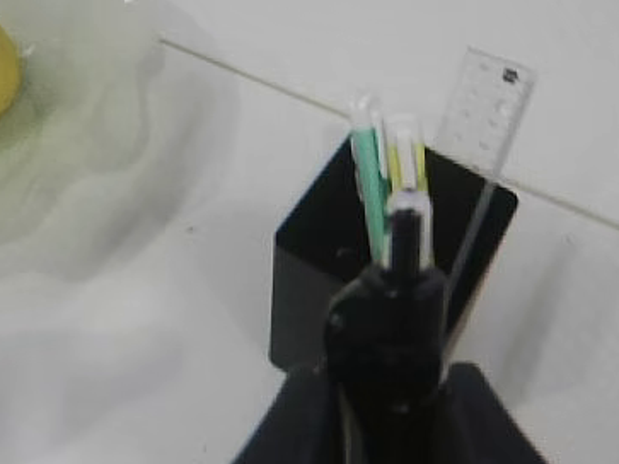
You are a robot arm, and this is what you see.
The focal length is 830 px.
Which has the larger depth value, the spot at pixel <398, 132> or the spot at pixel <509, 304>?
The spot at pixel <509, 304>
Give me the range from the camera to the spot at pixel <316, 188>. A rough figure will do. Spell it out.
Three hundred thirty-two millimetres
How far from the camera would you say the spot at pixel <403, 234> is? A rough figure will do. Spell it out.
One hundred four millimetres
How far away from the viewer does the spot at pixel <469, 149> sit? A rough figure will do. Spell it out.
Three hundred thirty-four millimetres
